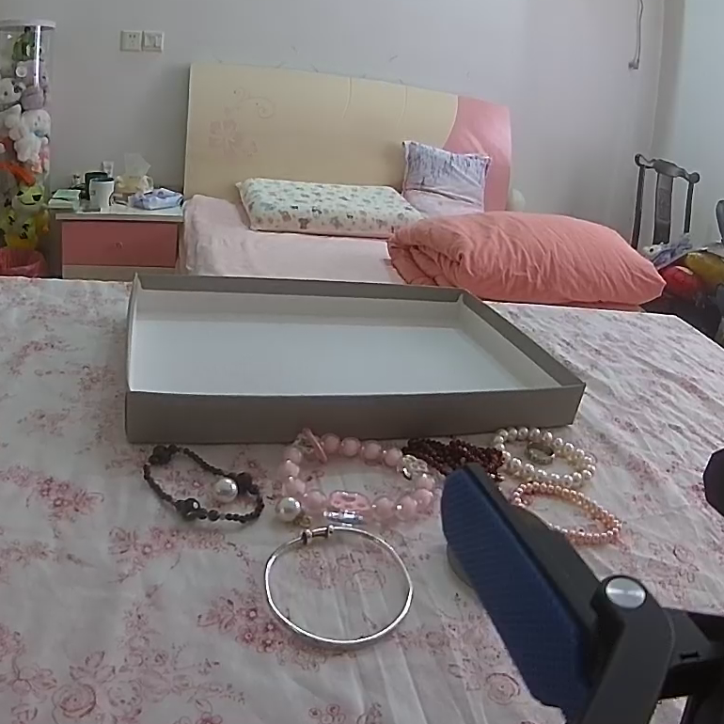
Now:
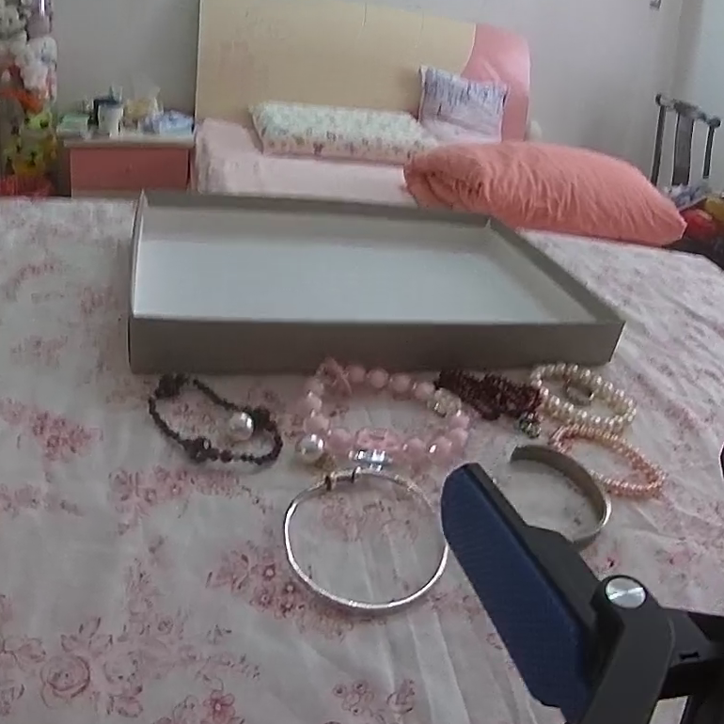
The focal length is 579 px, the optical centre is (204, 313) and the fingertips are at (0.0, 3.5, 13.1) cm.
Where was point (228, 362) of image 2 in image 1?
[215, 433]
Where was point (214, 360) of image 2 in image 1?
[203, 431]
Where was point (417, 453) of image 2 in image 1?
[385, 512]
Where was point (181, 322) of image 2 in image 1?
[172, 397]
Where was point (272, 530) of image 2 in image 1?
[255, 579]
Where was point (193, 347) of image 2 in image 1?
[183, 419]
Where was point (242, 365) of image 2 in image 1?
[228, 436]
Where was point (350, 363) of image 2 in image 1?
[325, 433]
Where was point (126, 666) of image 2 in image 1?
[127, 692]
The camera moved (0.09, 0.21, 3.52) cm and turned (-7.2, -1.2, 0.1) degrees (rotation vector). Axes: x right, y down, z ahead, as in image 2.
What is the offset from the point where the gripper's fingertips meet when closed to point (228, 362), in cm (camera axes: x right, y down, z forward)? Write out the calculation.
Same point in image 1: (215, 433)
Lens distortion: small
With the camera's turn undone = (215, 433) rotated by (7.2, 1.2, -0.1) degrees = (227, 359)
Shift in y = 359 − 362 = -3 px, too small to triangulate
Estimated depth ≈ 30.4 cm
Right of the camera = (x − centre x) × depth / focal length = (228 − 204) × 30.4 / 579 = 1.3 cm
Down from the camera = (y − centre y) × depth / focal length = (362 − 313) × 30.4 / 579 = 2.6 cm
From the fingertips = (right, down, depth) − fingertips = (1.3, 2.6, 30.4) − (0.0, 3.5, 13.1) = (1.3, -0.9, 17.3) cm
Between the fingers? no
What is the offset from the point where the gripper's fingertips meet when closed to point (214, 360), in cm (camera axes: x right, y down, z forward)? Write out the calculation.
Same point in image 1: (203, 431)
Lens distortion: small
With the camera's turn undone = (203, 431) rotated by (7.2, 1.2, -0.1) degrees = (215, 357)
Shift in y = 357 − 360 = -3 px, too small to triangulate
Estimated depth ≈ 30.4 cm
Right of the camera = (x − centre x) × depth / focal length = (214 − 204) × 30.4 / 579 = 0.5 cm
Down from the camera = (y − centre y) × depth / focal length = (360 − 313) × 30.4 / 579 = 2.5 cm
From the fingertips = (right, down, depth) − fingertips = (0.5, 2.5, 30.4) − (0.0, 3.5, 13.1) = (0.5, -1.0, 17.3) cm
Between the fingers? no
